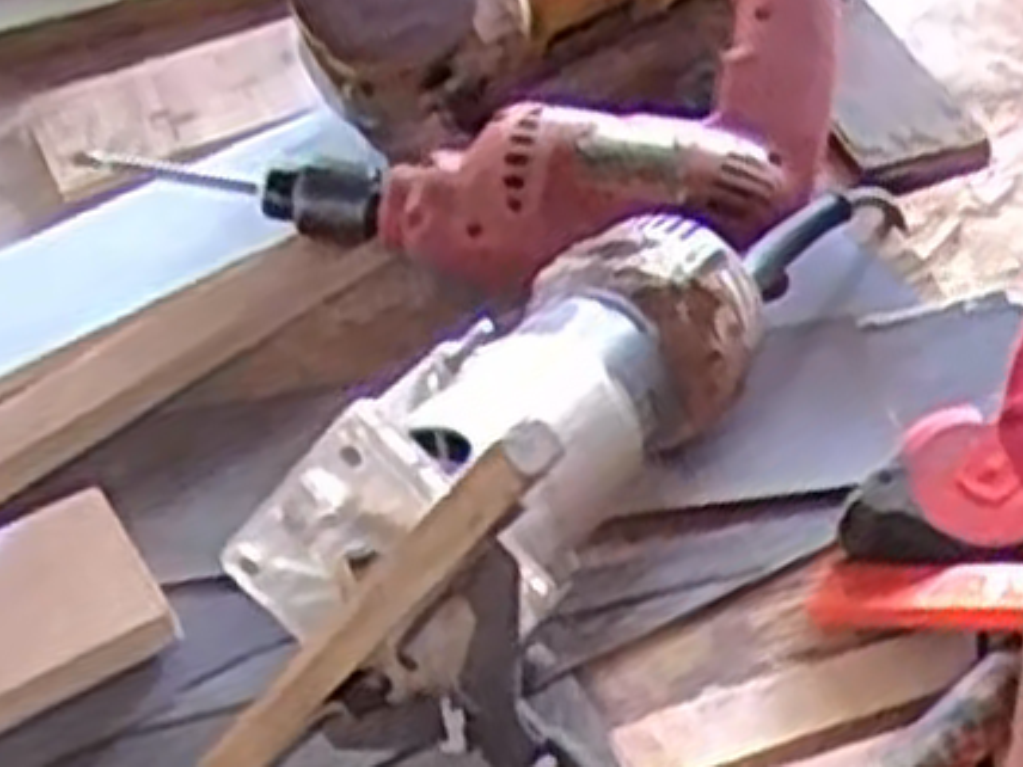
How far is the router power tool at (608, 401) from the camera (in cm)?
62.8
